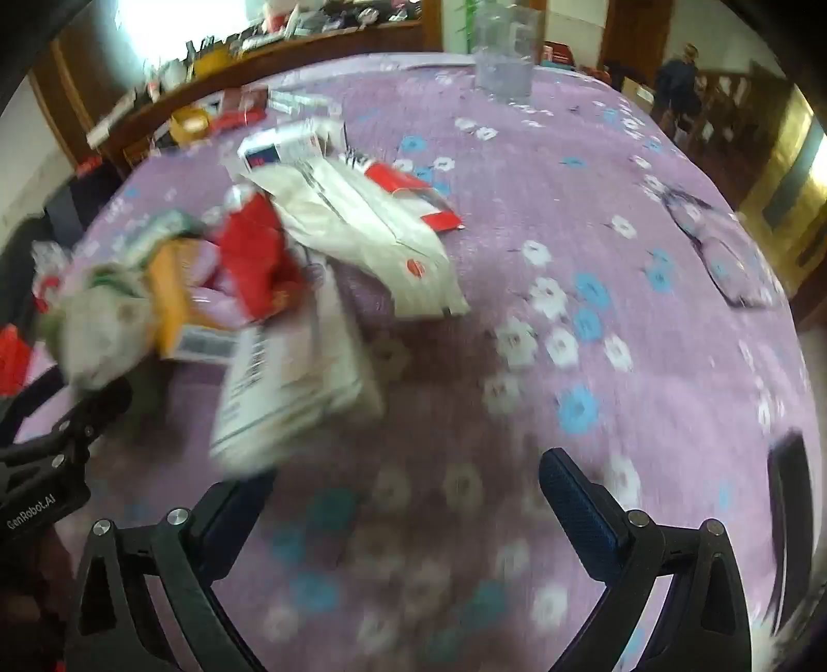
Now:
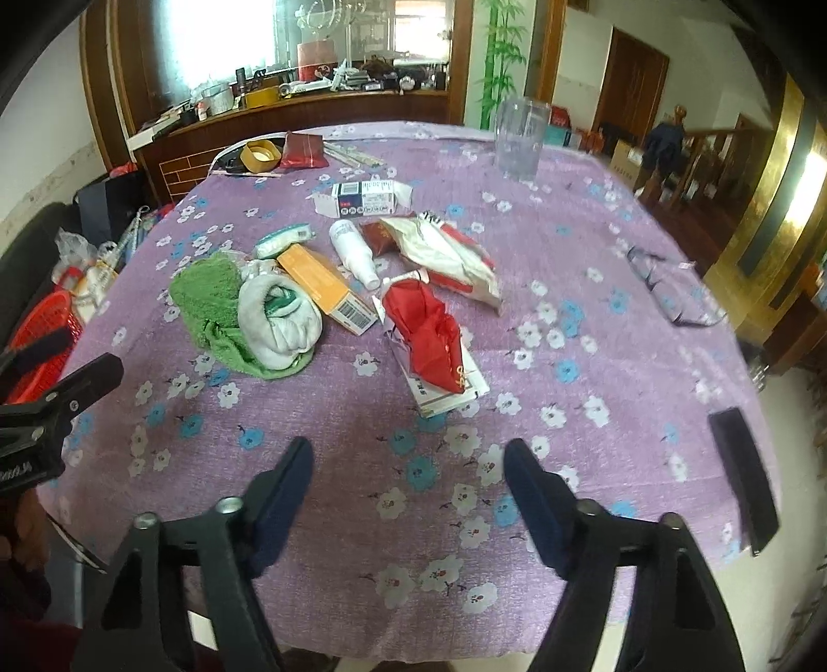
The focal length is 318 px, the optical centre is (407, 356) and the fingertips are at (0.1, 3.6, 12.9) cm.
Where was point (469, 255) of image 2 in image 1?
[399, 214]
